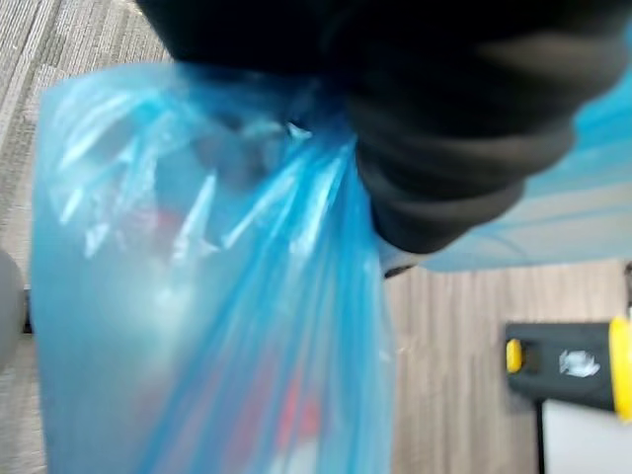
What's the range from the camera to the point at (445, 223)?
=> roughly 60 mm
distance from camera to the bag at (198, 297)?
=> roughly 79 mm
How far off is the bag at (198, 297) from the point at (154, 243)?
=> roughly 20 mm
If you stretched a string from the point at (5, 213) straight to the point at (445, 223), how long would it be?
=> roughly 658 mm
Given the point at (270, 272) and the point at (592, 404), return the one farther from the camera.
=> the point at (592, 404)
Compute the depth of the point at (180, 401) in camera coordinates.
=> roughly 74 mm
